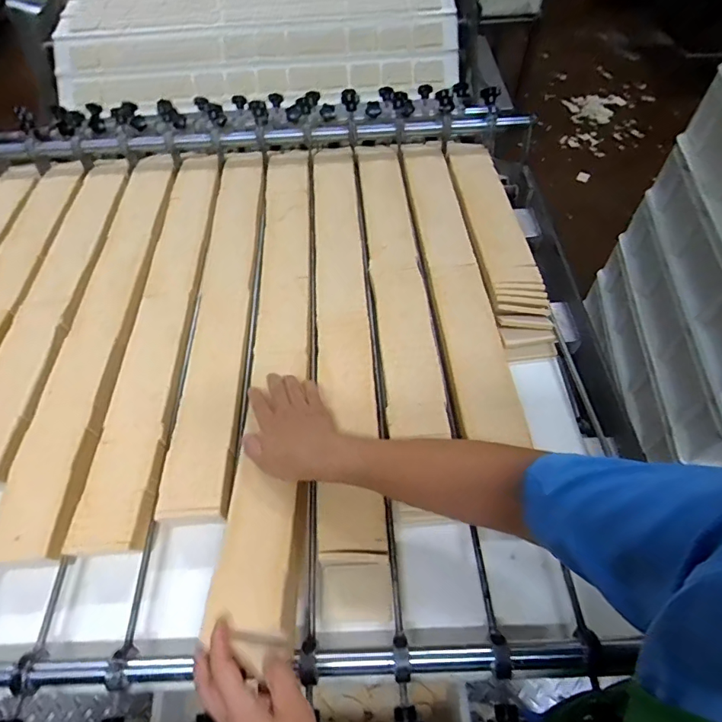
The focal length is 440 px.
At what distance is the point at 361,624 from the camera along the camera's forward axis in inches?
18.94

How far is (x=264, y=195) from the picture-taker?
804mm

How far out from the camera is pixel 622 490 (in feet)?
1.03

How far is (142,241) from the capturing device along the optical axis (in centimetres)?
75.6

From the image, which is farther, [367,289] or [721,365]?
[721,365]

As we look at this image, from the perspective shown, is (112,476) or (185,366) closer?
(112,476)

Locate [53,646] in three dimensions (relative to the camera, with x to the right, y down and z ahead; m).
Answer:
(-0.332, 0.309, 0.478)

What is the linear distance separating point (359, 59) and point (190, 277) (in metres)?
0.90

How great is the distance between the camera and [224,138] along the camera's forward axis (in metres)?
0.82

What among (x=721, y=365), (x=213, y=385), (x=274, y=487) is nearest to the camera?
(x=274, y=487)

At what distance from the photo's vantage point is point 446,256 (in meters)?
0.69

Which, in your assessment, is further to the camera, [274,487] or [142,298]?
[142,298]

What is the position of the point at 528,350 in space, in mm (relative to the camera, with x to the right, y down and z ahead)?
(247, -15, 654)

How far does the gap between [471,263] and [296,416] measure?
374 mm

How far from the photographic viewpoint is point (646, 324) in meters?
1.03

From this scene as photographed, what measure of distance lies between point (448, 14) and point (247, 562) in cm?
133.9

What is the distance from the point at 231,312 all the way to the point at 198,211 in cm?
25.4

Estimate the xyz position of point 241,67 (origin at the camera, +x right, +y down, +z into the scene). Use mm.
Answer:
(-321, -786, 1186)

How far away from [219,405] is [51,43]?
4.282 feet

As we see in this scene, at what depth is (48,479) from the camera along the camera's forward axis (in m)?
0.54

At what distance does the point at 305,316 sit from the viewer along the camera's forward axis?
647 millimetres

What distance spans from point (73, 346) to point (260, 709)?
543 millimetres

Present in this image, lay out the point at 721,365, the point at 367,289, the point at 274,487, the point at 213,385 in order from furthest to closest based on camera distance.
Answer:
1. the point at 721,365
2. the point at 367,289
3. the point at 213,385
4. the point at 274,487
